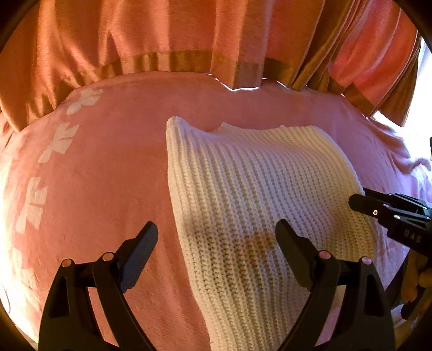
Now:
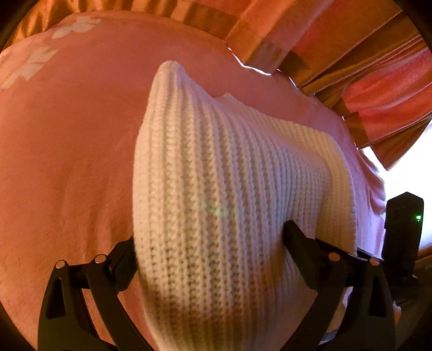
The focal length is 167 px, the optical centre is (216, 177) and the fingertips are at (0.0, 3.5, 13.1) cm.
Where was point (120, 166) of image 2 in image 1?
[161, 199]
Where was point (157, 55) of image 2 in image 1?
[161, 110]
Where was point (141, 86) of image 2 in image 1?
[158, 139]
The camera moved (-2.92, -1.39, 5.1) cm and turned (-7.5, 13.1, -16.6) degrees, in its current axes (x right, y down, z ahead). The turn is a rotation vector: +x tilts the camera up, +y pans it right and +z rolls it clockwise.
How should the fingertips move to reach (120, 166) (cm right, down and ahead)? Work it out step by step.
Same point in image 1: (161, 199)
Lens distortion: too large to triangulate
Depth by eye ≈ 11.9 cm
Right of the camera ≈ -7.7 cm
Down from the camera ≈ -0.9 cm
Offset = (right, down, depth) − fingertips = (-7.7, -0.9, 11.9) − (0.0, 3.5, 13.1) = (-7.7, -4.4, -1.2) cm
Between the fingers? no
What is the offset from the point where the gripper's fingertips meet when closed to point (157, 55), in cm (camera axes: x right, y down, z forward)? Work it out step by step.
Same point in image 1: (161, 110)
Lens distortion: too large to triangulate
Depth by eye ≈ 18.6 cm
Right of the camera ≈ -8.7 cm
Down from the camera ≈ -18.0 cm
Offset = (right, down, depth) − fingertips = (-8.7, -18.0, 18.6) − (0.0, 3.5, 13.1) = (-8.7, -21.5, 5.5) cm
Between the fingers? no
